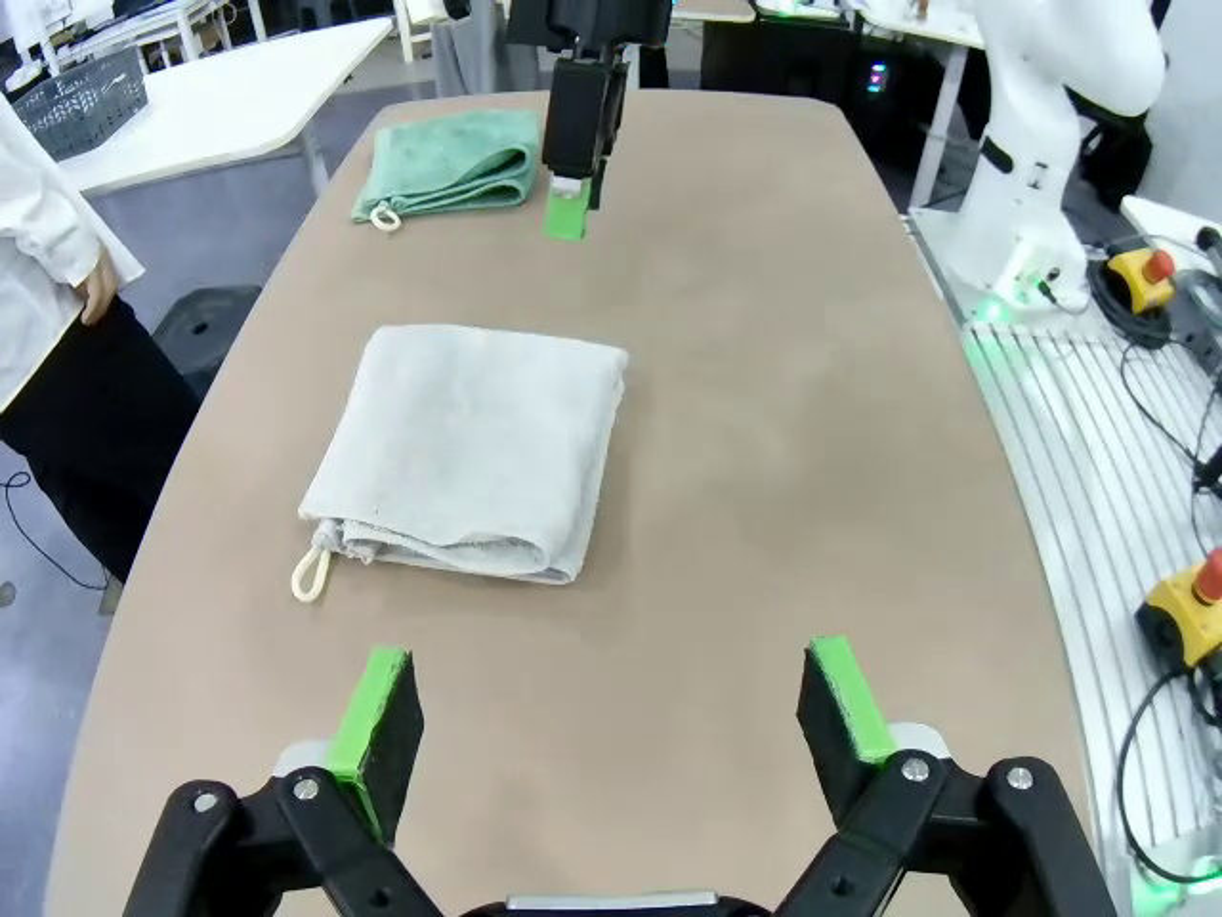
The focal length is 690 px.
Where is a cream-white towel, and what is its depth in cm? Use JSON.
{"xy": [468, 449], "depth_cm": 42.3}
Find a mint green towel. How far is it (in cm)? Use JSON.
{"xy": [455, 161], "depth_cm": 64.3}
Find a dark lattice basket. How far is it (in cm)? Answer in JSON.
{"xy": [86, 98], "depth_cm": 85.6}
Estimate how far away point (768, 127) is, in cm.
72.9
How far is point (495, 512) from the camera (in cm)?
39.9
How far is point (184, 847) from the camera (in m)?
0.070
